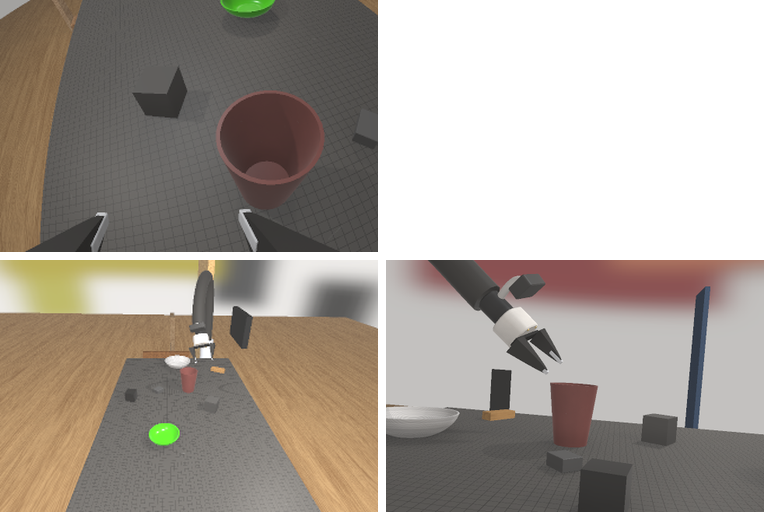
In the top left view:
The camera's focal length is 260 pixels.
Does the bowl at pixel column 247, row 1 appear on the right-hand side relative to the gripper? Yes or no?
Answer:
yes
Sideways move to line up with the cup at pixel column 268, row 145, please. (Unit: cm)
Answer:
9.3 cm right
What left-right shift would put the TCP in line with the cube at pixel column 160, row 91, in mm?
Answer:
13 mm left
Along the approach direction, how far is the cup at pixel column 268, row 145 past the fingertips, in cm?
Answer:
about 10.8 cm
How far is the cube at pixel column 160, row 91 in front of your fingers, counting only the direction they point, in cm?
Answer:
about 18.0 cm
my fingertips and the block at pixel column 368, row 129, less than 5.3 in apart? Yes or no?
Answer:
no
